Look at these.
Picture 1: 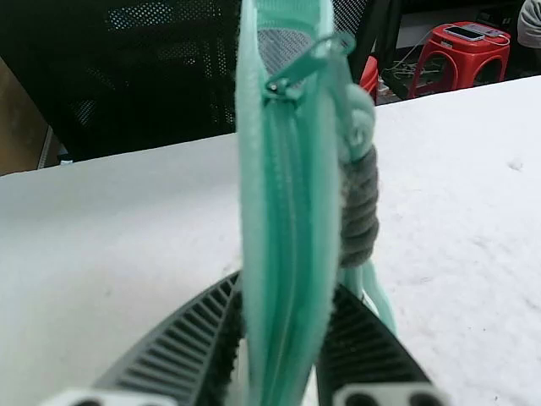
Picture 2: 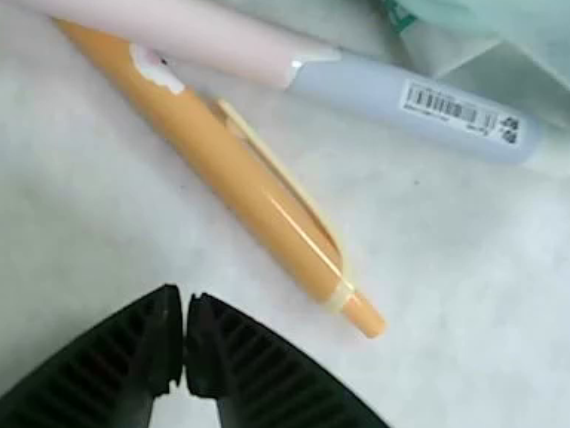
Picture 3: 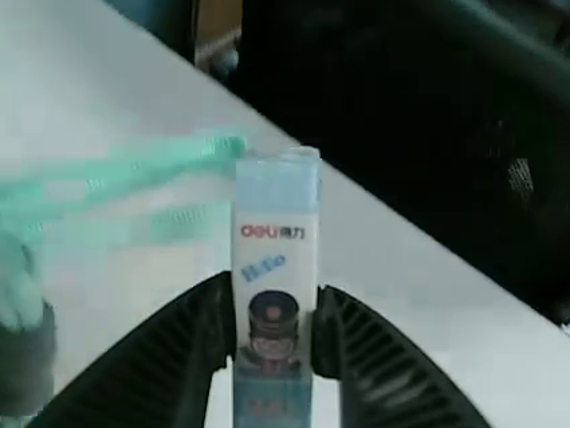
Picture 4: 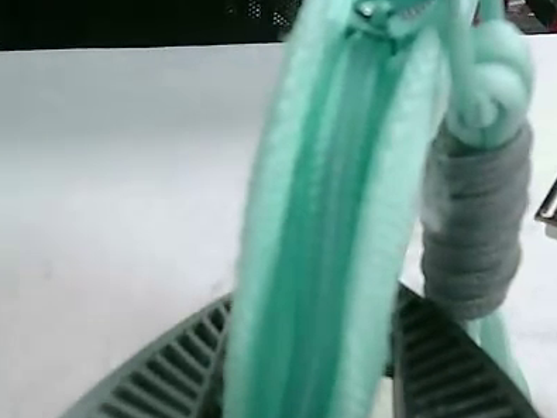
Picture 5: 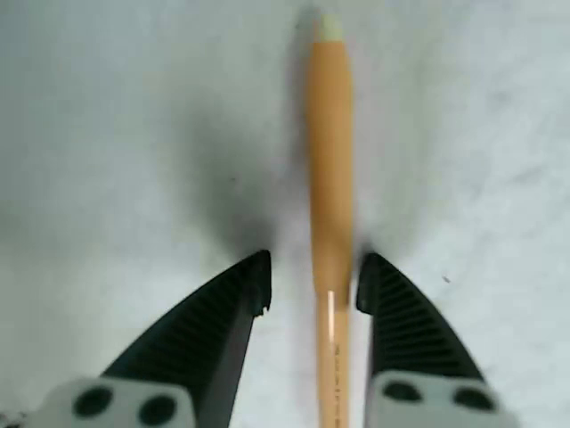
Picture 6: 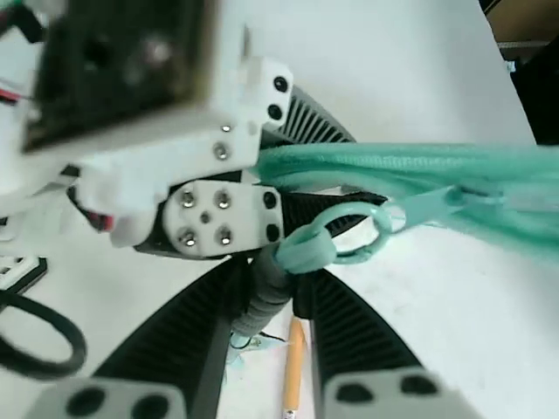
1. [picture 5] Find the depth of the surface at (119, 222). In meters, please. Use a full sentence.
The distance between the lens and the surface at (119, 222) is 0.135 m.
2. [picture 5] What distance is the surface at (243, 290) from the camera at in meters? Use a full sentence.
The camera sees the surface at (243, 290) at a depth of 0.111 m.
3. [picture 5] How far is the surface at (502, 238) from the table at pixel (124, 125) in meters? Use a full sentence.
The surface at (502, 238) and the table at pixel (124, 125) sit about 0.123 m from each other.
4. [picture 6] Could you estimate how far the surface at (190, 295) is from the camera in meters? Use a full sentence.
Along the camera's viewing axis, the surface at (190, 295) is 0.108 m out.
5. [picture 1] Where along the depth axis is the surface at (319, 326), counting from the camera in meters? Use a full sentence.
The distance between the camera and the surface at (319, 326) comes out to 0.100 m.
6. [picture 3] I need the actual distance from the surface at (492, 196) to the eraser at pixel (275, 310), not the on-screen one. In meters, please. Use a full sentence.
The vector from the surface at (492, 196) to the eraser at pixel (275, 310) has a length of 0.419 m.
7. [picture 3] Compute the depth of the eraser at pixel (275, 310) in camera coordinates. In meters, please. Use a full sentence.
From the lens, the eraser at pixel (275, 310) is about 0.131 m away.
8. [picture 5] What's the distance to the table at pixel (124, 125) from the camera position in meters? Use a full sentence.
The table at pixel (124, 125) lies at roughly 0.121 m from the camera.
